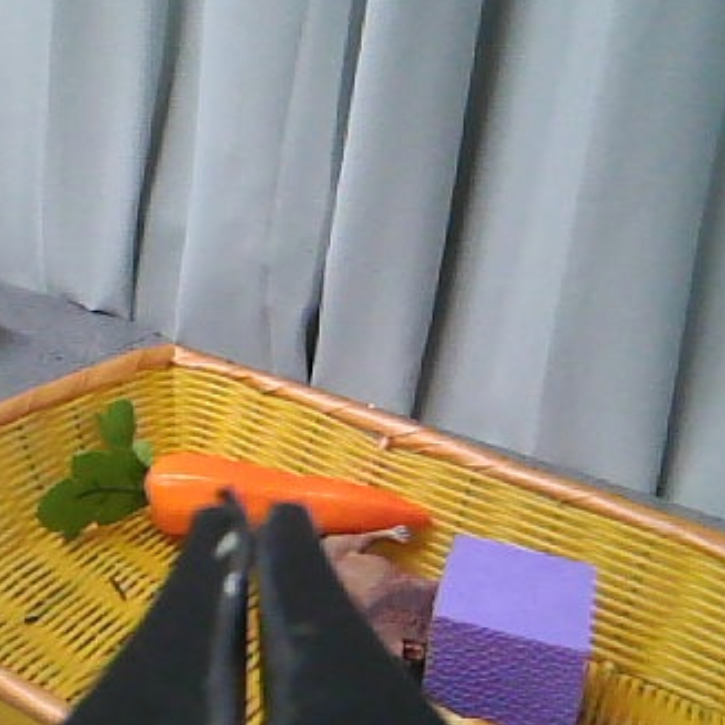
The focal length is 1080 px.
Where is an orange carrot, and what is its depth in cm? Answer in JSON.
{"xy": [185, 484], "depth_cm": 53.4}
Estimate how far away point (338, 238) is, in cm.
73.3
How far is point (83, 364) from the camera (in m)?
0.758
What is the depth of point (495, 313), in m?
0.724
